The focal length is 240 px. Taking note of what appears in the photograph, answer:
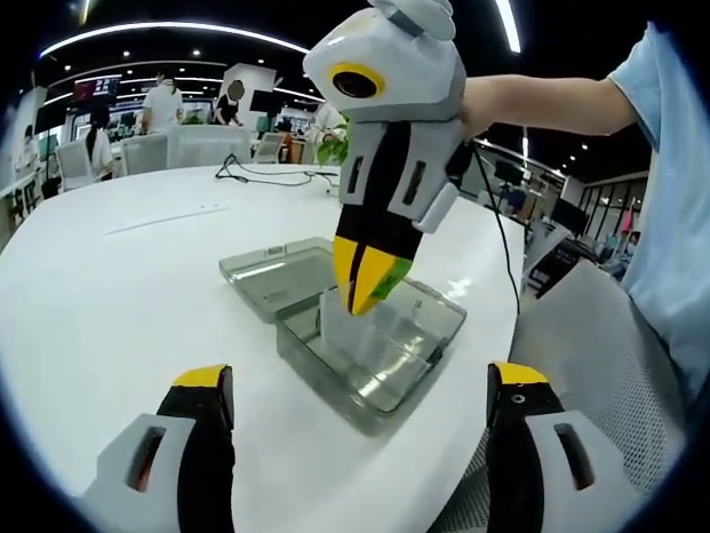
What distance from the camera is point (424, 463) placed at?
12.9 cm

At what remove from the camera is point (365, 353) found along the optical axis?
0.197 meters

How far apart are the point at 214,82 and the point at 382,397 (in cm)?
631.4

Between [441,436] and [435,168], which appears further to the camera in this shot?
[441,436]

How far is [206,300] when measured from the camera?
0.226 meters

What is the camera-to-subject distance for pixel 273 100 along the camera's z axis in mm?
2942

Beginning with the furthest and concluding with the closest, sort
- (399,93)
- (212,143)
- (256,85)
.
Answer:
(256,85)
(212,143)
(399,93)

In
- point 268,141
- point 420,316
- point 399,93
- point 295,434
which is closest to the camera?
point 399,93

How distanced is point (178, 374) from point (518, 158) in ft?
19.950

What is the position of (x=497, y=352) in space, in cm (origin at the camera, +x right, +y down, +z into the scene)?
(18.0, 11.0, 25.3)

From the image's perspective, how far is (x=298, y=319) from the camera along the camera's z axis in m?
0.206

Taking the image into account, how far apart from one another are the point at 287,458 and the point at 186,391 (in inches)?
3.99

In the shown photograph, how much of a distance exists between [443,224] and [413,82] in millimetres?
704

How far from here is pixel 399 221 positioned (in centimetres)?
12.7

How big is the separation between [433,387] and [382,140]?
0.692ft

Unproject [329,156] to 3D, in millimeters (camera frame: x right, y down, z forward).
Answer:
(-72, -313, 633)

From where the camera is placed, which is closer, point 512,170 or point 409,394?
point 409,394

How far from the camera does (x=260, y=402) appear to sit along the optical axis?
15.2 centimetres

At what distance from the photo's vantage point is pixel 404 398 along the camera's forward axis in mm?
136

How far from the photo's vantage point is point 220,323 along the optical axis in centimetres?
20.7

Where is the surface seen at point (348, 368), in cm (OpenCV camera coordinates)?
(-0.6, 9.1, 20.1)

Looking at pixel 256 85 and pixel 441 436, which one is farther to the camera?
pixel 256 85

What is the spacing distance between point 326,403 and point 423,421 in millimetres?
82
